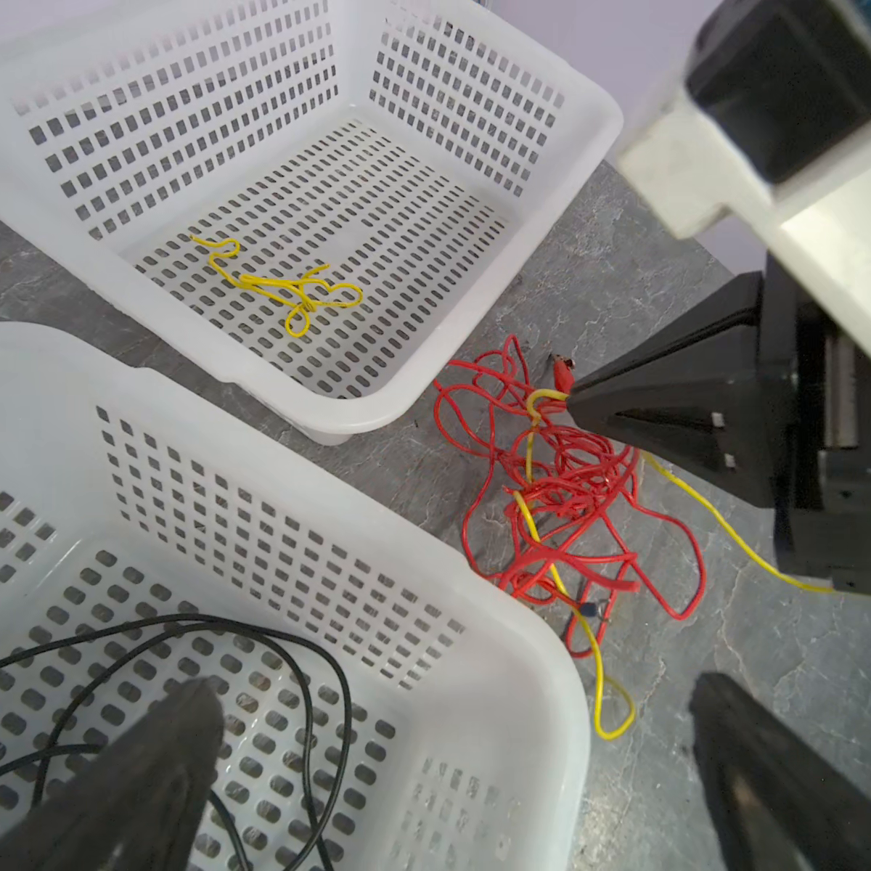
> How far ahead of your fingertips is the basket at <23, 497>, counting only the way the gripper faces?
4.6 inches
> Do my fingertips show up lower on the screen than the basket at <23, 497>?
yes
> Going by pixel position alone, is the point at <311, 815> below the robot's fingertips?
yes
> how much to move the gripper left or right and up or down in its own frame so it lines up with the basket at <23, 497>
left: 7.1 inches / down: 1.2 inches
